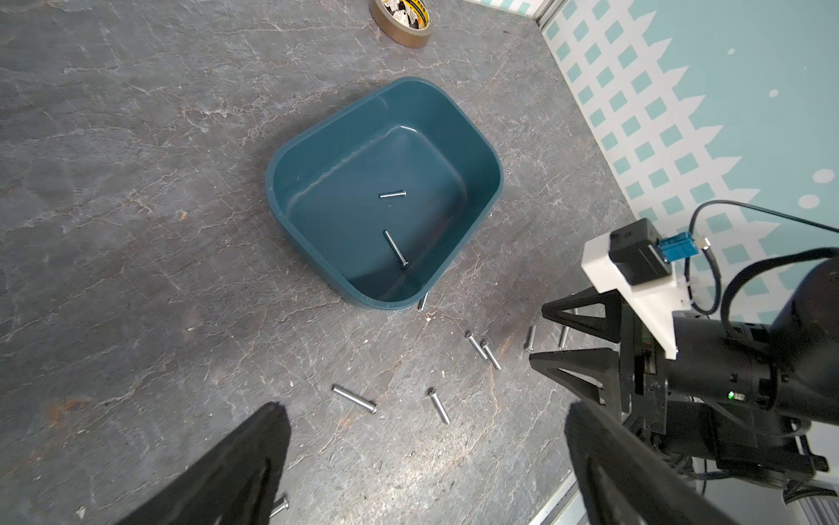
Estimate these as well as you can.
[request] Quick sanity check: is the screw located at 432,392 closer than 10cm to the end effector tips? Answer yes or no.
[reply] no
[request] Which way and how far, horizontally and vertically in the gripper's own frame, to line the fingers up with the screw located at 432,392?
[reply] right by 1.0cm and down by 15.5cm
